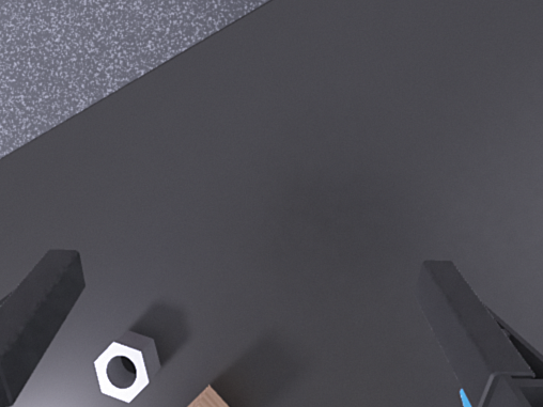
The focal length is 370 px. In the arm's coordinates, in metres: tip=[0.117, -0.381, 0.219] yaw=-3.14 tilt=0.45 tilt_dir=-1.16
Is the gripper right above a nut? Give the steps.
Nut: at (119, 375)
Going straight down, the gripper lands at: (293, 212)
Gap right in the picture ≈ -0.129 m
Gap up in the picture ≈ -0.131 m
Picture right, in the arm's axes = (cos(yaw), sin(yaw)) = (cos(-3.14), sin(-3.14)) = (-1.000, -0.002)
Picture up, in the arm's axes = (-sin(yaw), cos(yaw)) = (0.002, -1.000)
Move = gap right * picture right + gap up * picture up = -0.129 * (-1.000, -0.002) + (-0.131) * (0.002, -1.000) = (0.129, 0.131) m
Goal = tip + move = (0.117, -0.381) + (0.129, 0.131) = (0.246, -0.250) m
Distance to move = sqrt(0.129^2 + 0.131^2) = 0.184 m
Lined up (within 0.02 m)? 0.184 >= 0.02, so no
